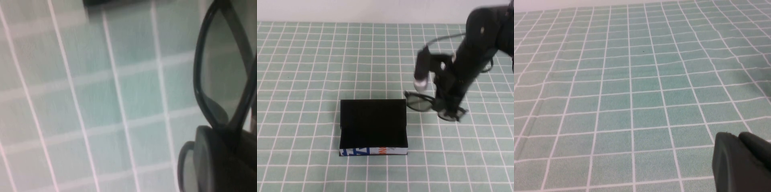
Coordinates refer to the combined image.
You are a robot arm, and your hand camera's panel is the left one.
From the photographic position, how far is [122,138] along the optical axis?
0.819 feet

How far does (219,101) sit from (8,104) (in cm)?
20.8

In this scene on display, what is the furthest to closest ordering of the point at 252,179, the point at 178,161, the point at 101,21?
the point at 178,161 → the point at 101,21 → the point at 252,179

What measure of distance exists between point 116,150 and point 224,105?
11.8 cm

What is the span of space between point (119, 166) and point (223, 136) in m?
0.173

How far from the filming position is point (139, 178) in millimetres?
260

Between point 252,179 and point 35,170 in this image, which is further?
point 35,170

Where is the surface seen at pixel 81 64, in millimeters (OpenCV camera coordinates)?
(-44, -35, 231)

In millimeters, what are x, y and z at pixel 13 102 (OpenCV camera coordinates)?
(-112, 1, 240)

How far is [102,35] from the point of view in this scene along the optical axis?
225 millimetres

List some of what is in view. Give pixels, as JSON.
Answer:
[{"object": "glasses", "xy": [197, 76]}, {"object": "case", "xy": [116, 2]}]

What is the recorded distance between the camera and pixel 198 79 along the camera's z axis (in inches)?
9.32

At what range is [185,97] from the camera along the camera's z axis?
240 millimetres

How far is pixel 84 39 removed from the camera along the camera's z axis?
0.225 meters

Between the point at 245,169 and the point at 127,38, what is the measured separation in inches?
6.96

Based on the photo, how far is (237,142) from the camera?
0.319ft

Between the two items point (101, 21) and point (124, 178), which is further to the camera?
point (124, 178)

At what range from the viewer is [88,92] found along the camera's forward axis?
0.781ft
